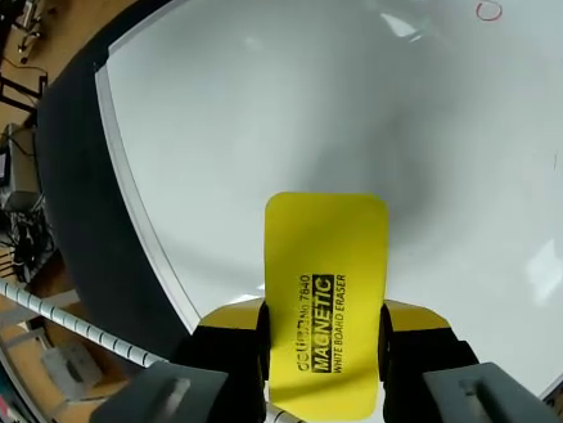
Give me the range from the camera to the eraser at (327, 283). Answer in cm.
9.4 centimeters

Between pixel (428, 125) and the eraser at (327, 283), how far is it in cm?
14.3 centimeters

how far pixel (230, 190) from pixel (386, 127)
Answer in cm.
11.7 centimeters

Does pixel (198, 296) sit beyond the 13 centimeters mark from the camera?
yes

Could you estimate how far pixel (230, 190) is from the camera in cm?
18.7 centimeters

Can you measure pixel (282, 104) to pixel (252, 262) in cm?
11.2 centimeters

